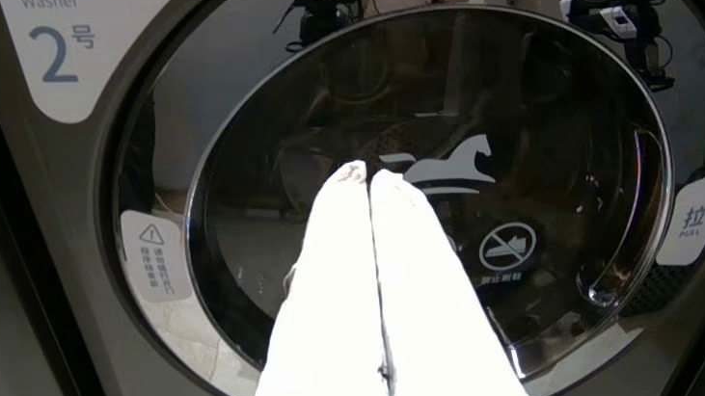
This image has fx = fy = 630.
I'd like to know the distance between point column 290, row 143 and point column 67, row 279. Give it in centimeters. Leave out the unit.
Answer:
25.4
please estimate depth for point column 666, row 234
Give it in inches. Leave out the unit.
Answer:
22.5
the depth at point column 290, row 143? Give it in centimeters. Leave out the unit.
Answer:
49.1
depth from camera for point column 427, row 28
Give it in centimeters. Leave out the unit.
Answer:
44.3
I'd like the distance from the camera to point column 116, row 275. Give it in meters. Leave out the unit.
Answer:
0.540
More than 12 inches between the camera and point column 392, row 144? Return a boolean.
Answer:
True
